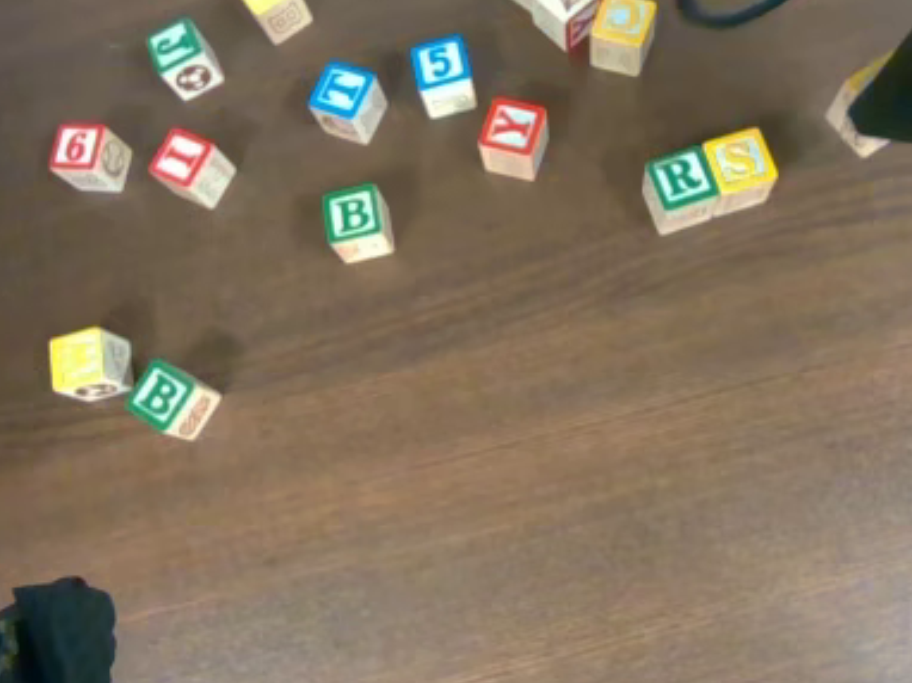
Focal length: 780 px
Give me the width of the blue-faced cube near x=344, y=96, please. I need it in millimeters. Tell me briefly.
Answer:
42 millimetres, roughly.
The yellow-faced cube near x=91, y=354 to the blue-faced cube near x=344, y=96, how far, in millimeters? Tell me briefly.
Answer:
About 198 millimetres apart.
